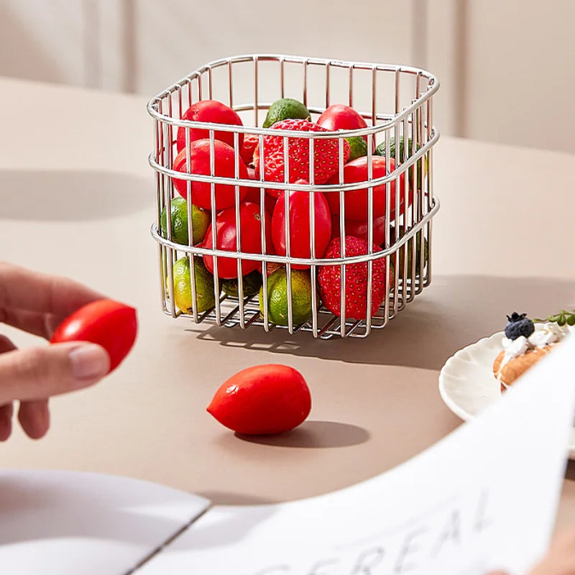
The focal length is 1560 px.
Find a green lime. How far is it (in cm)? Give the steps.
Position in the image: (282, 297)
Endpoints: (281, 325), (294, 269)
Size in the image = √((294 − 281)² + (325 − 269)²) = 57 px
Actual size ≈ 2.5 cm
Distance = focal length × actual size ÷ size in the image = 1560 × 2.5 ÷ 57 = 68.4 cm
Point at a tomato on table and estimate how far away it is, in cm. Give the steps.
Position in the image: (262, 400)
Endpoints: (208, 408), (310, 394)
Size in the image = √((310 − 208)² + (408 − 394)²) = 103 px
Actual size ≈ 4.1 cm
Distance = focal length × actual size ÷ size in the image = 1560 × 4.1 ÷ 103 = 62.1 cm
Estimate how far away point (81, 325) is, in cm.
52.1
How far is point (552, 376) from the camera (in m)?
0.471
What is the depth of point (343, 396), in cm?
64.8
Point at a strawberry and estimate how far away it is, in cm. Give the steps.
Position in the image: (299, 155)
Endpoints: (254, 159), (349, 151)
Size in the image = √((349 − 254)² + (159 − 151)²) = 95 px
Actual size ≈ 4.2 cm
Distance = focal length × actual size ÷ size in the image = 1560 × 4.2 ÷ 95 = 69.0 cm
